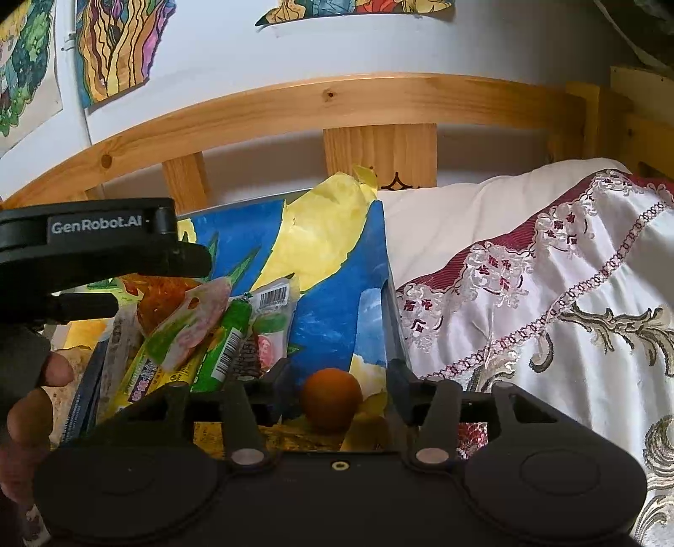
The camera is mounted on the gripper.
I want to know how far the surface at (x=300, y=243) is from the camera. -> 26 cm
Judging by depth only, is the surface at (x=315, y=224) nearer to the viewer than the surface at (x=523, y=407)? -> no
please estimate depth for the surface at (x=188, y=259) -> 15 cm
